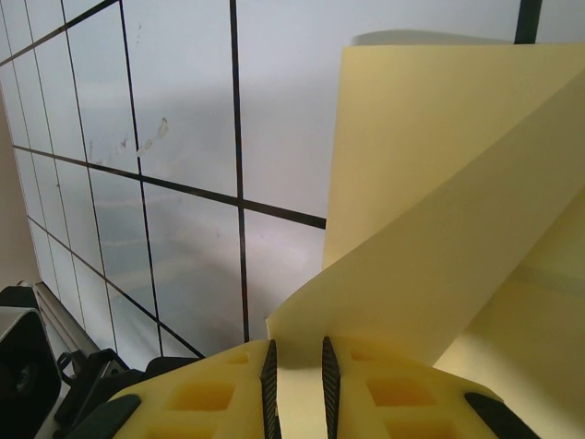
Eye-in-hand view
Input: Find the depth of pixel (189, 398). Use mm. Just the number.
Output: 70
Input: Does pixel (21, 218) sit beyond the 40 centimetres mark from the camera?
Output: Yes
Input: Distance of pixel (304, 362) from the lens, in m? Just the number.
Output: 0.095
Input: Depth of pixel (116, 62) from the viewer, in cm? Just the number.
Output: 21.8
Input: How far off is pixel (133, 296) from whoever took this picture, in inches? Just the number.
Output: 10.9
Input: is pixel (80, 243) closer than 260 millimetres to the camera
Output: No
